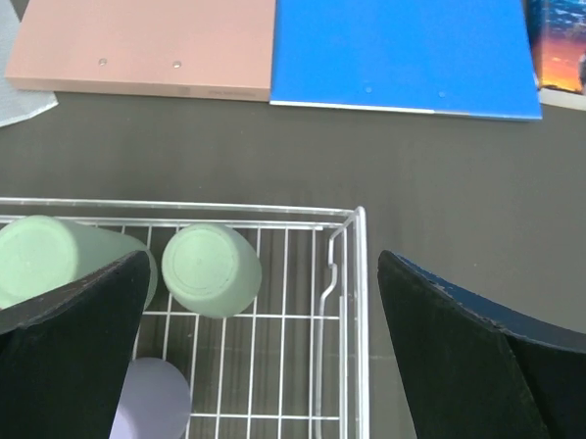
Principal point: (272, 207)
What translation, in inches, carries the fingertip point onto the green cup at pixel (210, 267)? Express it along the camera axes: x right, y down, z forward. [-1.5, 0.8, 4.3]
